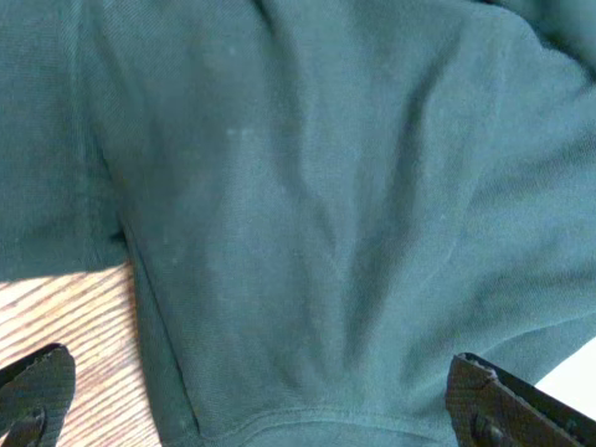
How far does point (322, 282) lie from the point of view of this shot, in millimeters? Maybe 203 millimeters.
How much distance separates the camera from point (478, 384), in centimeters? Maybe 8.6 centimeters.
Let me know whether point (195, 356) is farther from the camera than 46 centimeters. no
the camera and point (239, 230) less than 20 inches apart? yes
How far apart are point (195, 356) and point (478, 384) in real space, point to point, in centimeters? About 13.8 centimeters.
